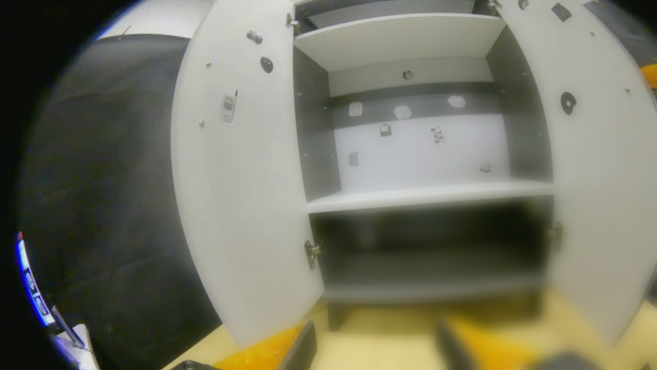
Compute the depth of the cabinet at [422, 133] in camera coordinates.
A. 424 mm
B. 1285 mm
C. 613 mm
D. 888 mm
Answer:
C. 613 mm
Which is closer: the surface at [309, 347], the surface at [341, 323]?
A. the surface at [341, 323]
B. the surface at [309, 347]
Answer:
B. the surface at [309, 347]
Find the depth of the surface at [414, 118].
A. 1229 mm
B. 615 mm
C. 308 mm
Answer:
B. 615 mm
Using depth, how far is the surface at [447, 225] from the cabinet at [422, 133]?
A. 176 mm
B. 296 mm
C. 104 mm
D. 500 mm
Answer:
B. 296 mm
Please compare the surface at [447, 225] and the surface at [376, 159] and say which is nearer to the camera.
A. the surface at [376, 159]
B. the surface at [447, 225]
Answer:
B. the surface at [447, 225]
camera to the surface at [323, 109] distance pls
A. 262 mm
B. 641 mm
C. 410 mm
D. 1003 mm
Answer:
B. 641 mm
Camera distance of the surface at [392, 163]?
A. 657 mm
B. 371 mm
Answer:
A. 657 mm
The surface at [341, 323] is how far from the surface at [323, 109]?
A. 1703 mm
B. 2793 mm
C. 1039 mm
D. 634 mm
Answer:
D. 634 mm
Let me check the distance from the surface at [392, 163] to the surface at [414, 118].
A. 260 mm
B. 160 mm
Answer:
B. 160 mm
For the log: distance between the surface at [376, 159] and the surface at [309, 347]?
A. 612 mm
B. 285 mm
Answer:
A. 612 mm
